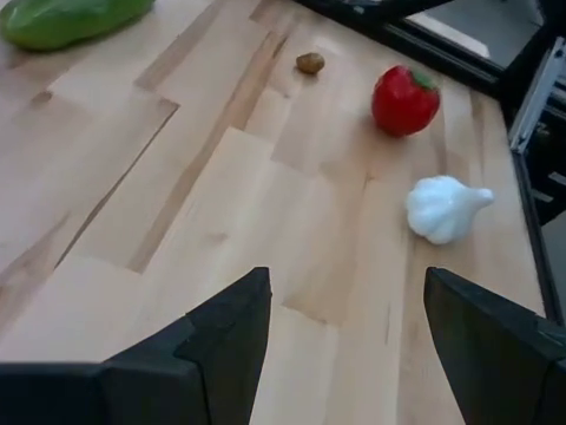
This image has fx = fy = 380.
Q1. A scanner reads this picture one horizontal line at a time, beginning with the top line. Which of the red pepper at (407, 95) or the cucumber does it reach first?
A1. the cucumber

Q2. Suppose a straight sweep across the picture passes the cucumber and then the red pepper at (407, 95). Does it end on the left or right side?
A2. right

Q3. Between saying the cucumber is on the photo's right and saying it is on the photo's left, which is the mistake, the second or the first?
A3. the first

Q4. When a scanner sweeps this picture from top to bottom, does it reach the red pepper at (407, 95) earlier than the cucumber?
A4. no

